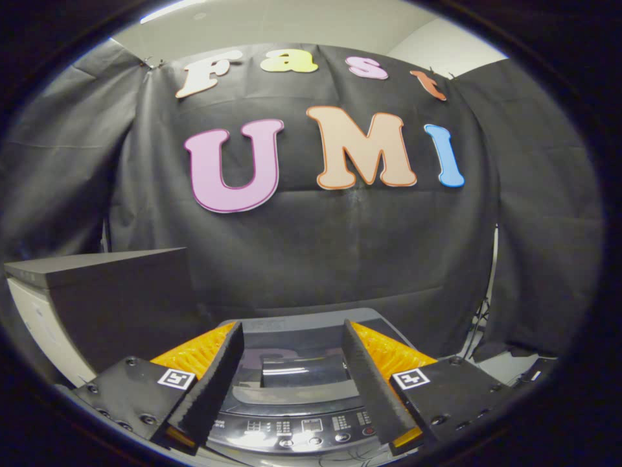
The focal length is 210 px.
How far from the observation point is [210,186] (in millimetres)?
546

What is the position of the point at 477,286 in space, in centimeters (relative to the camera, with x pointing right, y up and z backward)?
(69.0, -23.5, -64.8)

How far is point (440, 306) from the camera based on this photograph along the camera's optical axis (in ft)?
2.054

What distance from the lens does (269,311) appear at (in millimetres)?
578

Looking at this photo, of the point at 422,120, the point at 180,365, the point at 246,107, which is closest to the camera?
the point at 180,365

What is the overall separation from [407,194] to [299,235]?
360mm

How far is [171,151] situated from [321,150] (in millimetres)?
479

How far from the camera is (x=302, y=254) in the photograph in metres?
0.577

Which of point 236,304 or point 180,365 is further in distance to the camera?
point 236,304

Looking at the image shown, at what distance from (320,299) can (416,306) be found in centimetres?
33.6

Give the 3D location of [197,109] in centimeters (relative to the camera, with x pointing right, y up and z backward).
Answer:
(-37.0, 48.7, -52.3)

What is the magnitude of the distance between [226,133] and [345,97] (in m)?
0.407

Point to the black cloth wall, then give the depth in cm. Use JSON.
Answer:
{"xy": [333, 259], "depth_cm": 58.6}

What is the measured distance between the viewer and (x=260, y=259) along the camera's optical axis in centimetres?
56.9

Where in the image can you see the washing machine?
[294,389]

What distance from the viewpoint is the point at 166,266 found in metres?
0.283

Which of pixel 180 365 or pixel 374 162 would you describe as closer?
pixel 180 365

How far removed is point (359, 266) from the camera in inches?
23.37

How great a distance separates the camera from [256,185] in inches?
21.78
